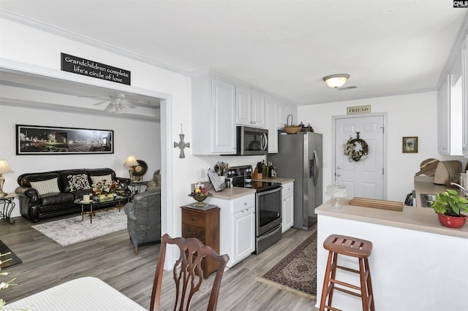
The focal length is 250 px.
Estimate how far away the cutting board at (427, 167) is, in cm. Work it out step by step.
Edge pixels: (415, 175), (439, 160)
Real size ≈ 43.4 cm
Size in pixels = sqrt((439 - 415)^2 + (175 - 160)^2) = 28 px
Distance = focal length * real size / size in pixels = 250 * 43.4 / 28 = 387.5 cm
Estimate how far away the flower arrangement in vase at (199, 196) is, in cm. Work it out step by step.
Edge pixels: (207, 189), (196, 204)
Real size ≈ 22.2 cm
Size in pixels = sqrt((207 - 196)^2 + (204 - 189)^2) = 19 px
Distance = focal length * real size / size in pixels = 250 * 22.2 / 19 = 292.1 cm
